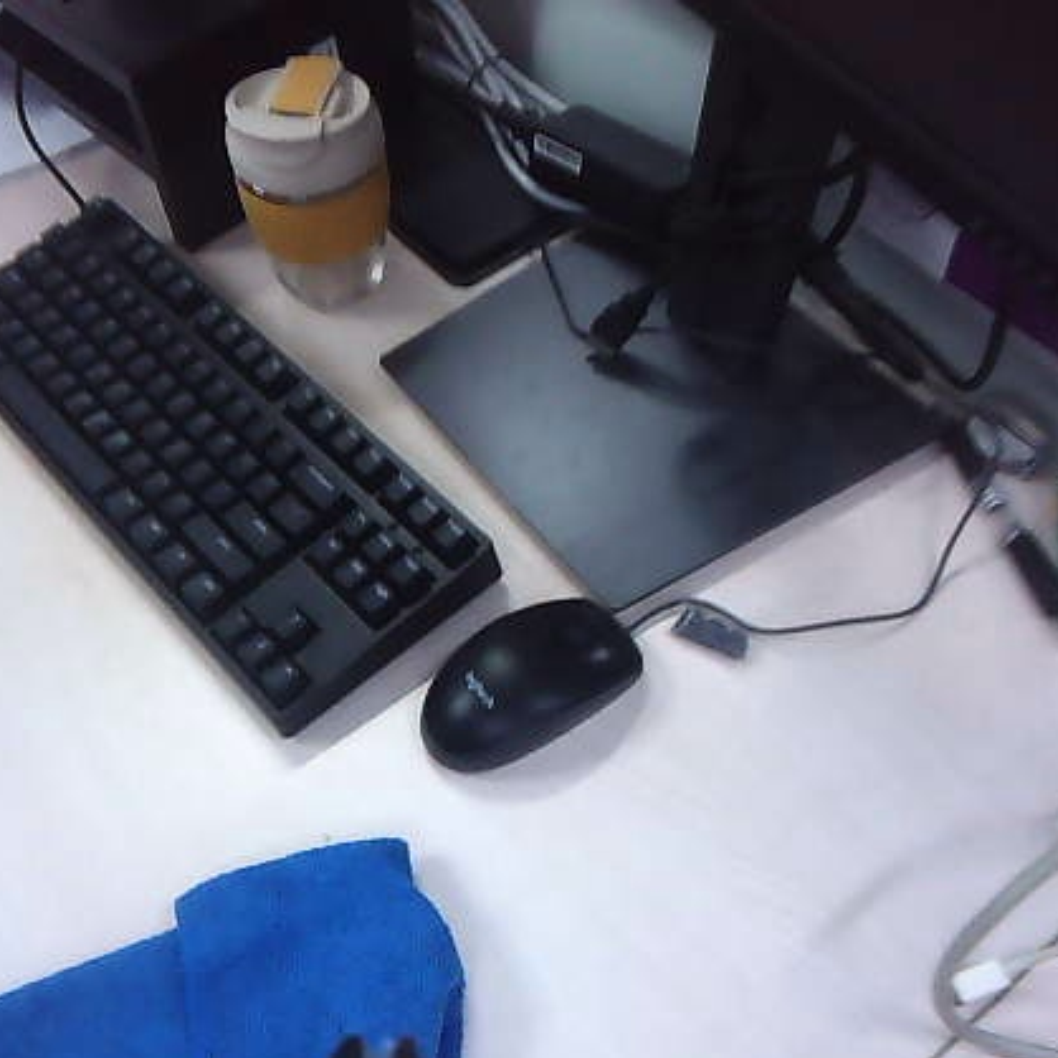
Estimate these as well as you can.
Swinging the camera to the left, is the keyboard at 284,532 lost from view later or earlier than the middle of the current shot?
later
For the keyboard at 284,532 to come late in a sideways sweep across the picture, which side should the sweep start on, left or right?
right
